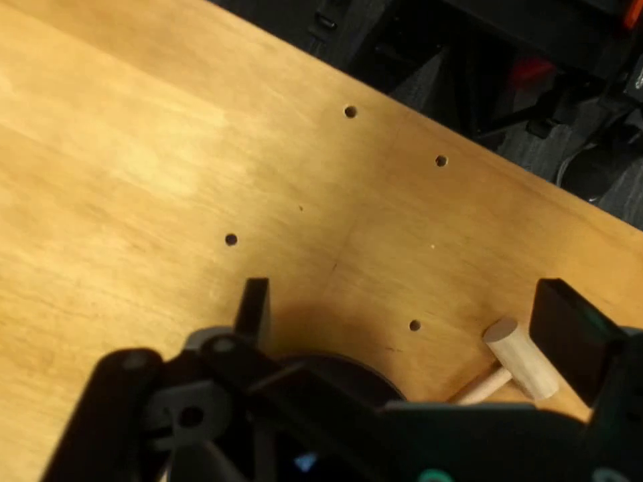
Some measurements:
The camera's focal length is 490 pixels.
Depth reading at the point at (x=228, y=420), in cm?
11.5 cm
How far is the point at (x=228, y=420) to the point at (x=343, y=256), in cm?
27.7 cm
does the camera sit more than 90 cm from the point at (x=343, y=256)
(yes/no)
No
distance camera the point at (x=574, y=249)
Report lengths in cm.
41.1 cm
